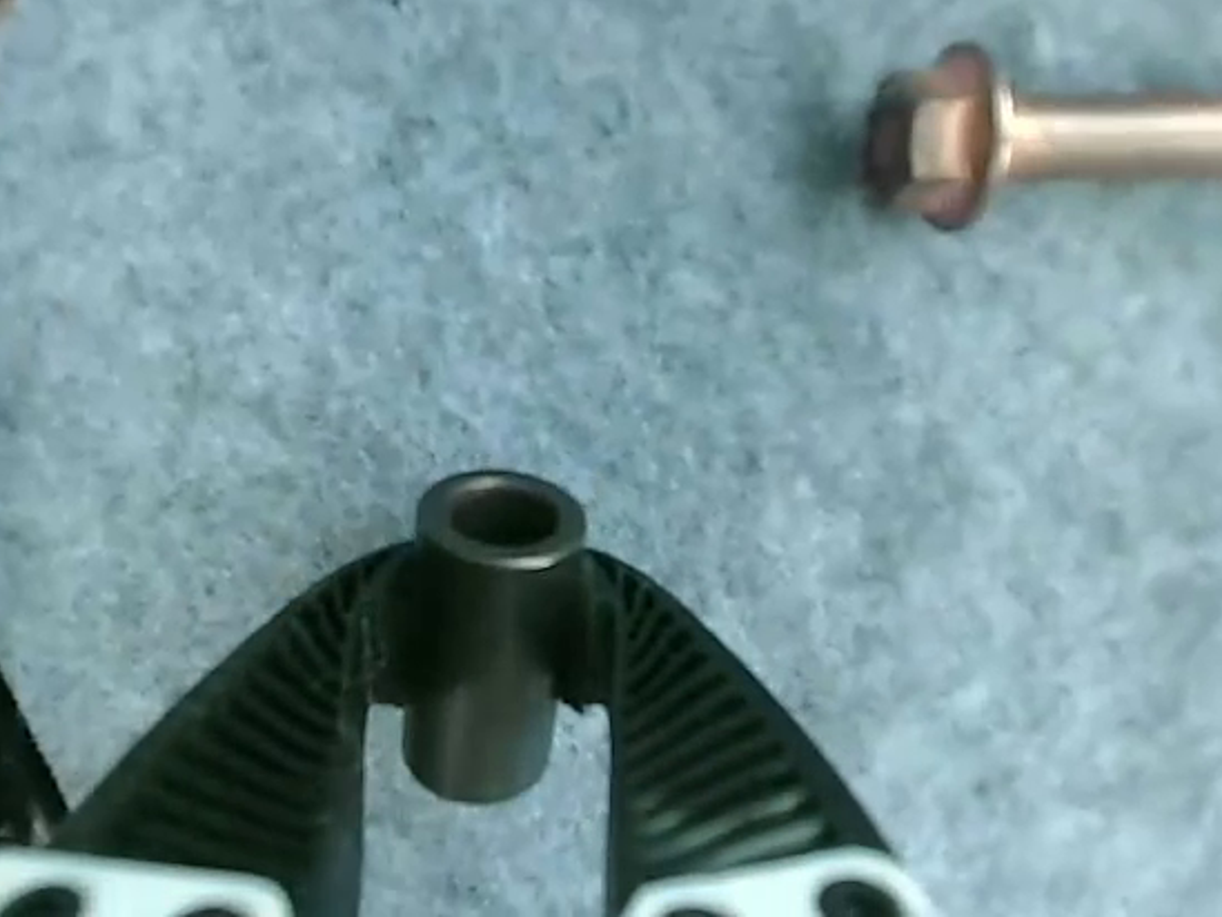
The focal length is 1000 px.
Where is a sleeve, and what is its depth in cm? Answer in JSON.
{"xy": [481, 684], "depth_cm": 11.0}
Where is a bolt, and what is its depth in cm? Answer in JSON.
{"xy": [1056, 141], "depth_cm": 11.1}
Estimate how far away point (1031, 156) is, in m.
0.11
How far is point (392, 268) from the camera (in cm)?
12.4
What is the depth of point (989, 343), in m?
0.12
